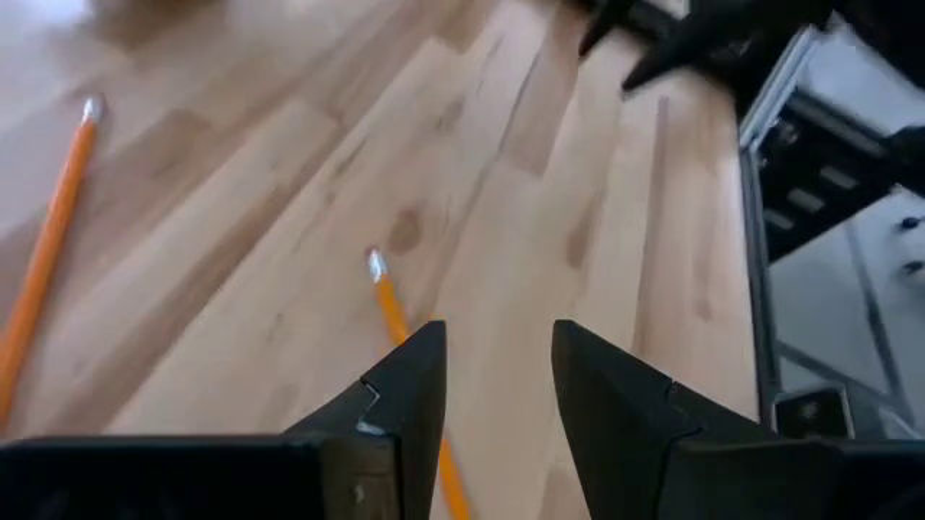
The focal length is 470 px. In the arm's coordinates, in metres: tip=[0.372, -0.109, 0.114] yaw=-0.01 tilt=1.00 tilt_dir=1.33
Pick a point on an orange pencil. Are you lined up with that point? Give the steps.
Orange pencil: at (26, 308)
Going straight down, the gripper lands at: (390, 464)
Gap right in the image ≈ -0.158 m
Gap up in the image ≈ 0.048 m
Image right, in the arm's axes = (cos(yaw), sin(yaw)) = (cos(-0.01), sin(-0.01)) = (1.000, -0.010)
Image up, in the arm's axes = (-sin(yaw), cos(yaw)) = (0.010, 1.000)
Move = gap right * image right + gap up * image up = -0.158 * (1.000, -0.010) + 0.048 * (0.010, 1.000) = (-0.158, 0.050) m
Target = tip + move = (0.372, -0.109) + (-0.158, 0.050) = (0.214, -0.059) m
Distance to move = sqrt((-0.158)^2 + 0.050^2) = 0.166 m
Lined up (within 0.02 m)? 0.166 >= 0.02, so no
